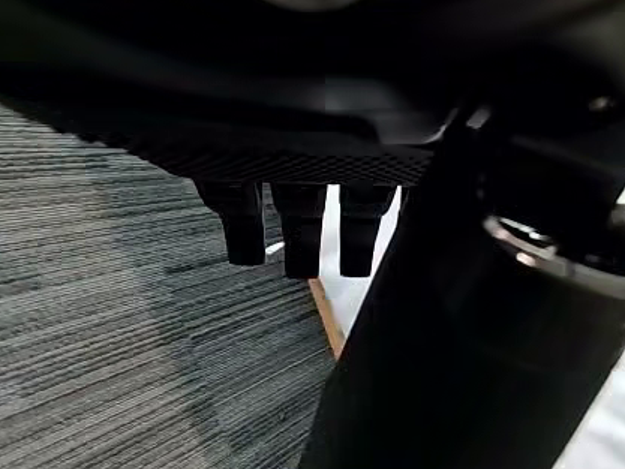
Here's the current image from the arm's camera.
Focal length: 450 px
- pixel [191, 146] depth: 7 centimeters
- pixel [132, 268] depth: 67 centimeters
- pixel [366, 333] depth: 7 centimeters
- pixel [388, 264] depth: 7 centimeters
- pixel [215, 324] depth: 72 centimeters
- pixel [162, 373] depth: 65 centimeters
